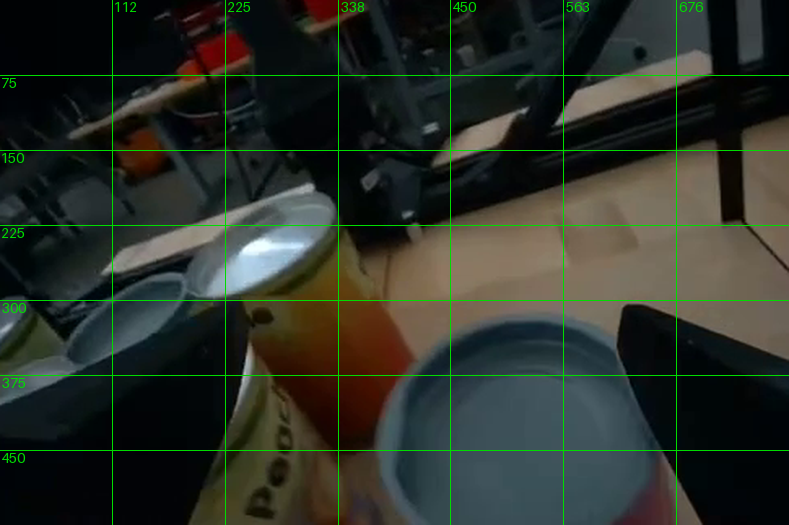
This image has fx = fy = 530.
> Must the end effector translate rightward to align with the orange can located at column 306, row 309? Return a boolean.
False
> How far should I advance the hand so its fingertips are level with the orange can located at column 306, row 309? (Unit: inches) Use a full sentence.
Ignoring sideways offset, the orange can located at column 306, row 309 is ahead of the fingertips along the tool axis by 3.1 in.
